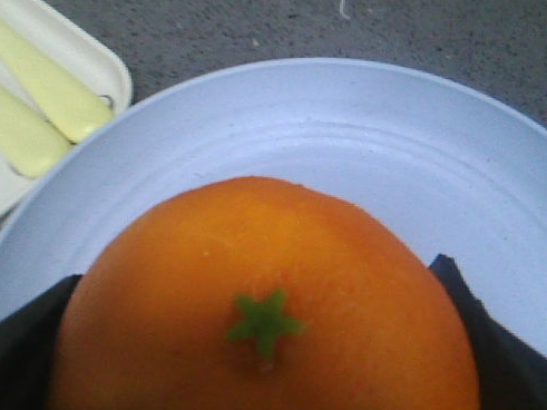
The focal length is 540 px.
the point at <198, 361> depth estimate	76mm
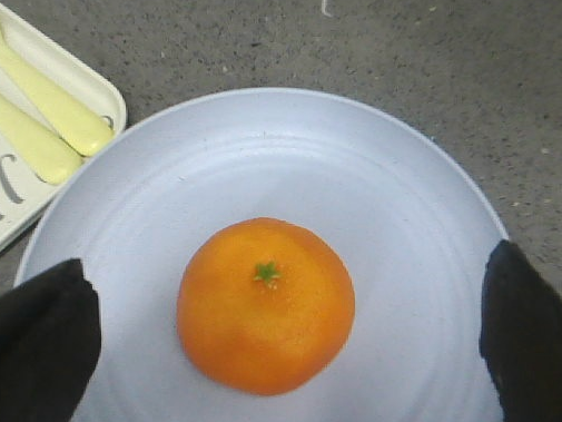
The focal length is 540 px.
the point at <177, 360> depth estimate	257mm
